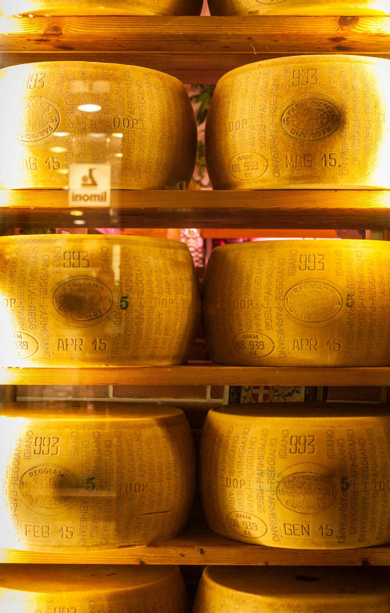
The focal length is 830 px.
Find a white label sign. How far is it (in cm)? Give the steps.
Pixel: (89, 184)
Endpoints: (83, 205), (96, 163)
Size in the image = sqrt((96 - 83)^2 + (205 - 163)^2) = 44 px
Physical size ≈ 7.0 cm
Depth = focal length * physical size / size in the image = 830 * 7.0 / 44 = 132.0 cm
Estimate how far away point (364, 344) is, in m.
1.344
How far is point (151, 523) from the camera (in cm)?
132.1
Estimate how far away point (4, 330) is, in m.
1.328
